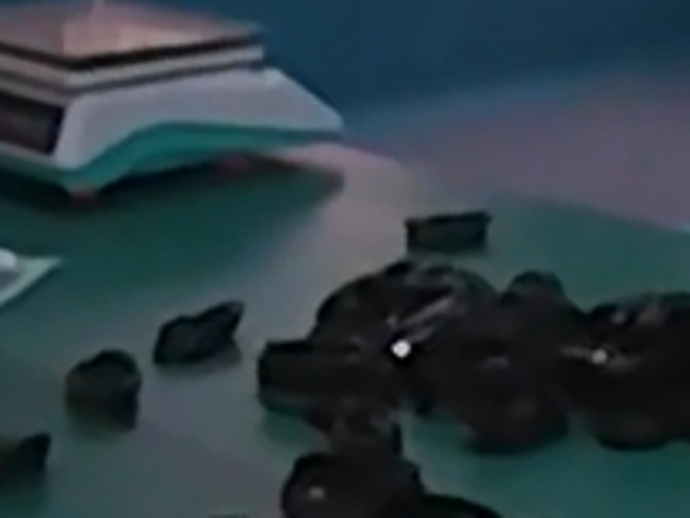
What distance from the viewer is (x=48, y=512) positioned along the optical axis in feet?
3.58

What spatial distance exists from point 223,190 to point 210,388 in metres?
0.47

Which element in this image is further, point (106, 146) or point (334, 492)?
point (106, 146)

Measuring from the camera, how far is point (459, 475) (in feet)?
3.64

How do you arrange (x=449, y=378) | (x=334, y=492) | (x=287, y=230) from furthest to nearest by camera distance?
(x=287, y=230) > (x=449, y=378) > (x=334, y=492)

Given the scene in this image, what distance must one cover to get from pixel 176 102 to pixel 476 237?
29.0 cm

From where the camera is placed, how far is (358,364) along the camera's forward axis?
120.6 centimetres

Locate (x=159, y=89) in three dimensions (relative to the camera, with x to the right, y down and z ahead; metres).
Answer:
(-0.151, -0.139, 1.655)

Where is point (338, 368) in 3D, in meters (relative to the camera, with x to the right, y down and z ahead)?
(-0.004, 0.065, 1.204)

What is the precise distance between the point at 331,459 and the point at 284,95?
2.421ft

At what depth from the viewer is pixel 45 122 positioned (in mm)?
1573

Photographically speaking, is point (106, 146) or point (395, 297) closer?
point (395, 297)

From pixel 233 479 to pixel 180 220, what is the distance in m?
0.47

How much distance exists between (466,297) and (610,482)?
22.0 centimetres

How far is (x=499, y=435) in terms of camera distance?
1.16m

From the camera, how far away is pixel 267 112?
1760 millimetres

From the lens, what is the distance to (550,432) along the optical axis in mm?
1151

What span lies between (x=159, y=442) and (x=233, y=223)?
16.41 inches

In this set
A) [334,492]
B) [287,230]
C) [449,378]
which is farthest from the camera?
[287,230]

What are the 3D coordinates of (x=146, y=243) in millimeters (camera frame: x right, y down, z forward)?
(-143, -11, 1457)

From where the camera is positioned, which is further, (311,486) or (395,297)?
(395,297)

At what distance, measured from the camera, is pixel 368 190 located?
1721 millimetres

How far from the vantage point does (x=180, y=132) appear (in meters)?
1.67
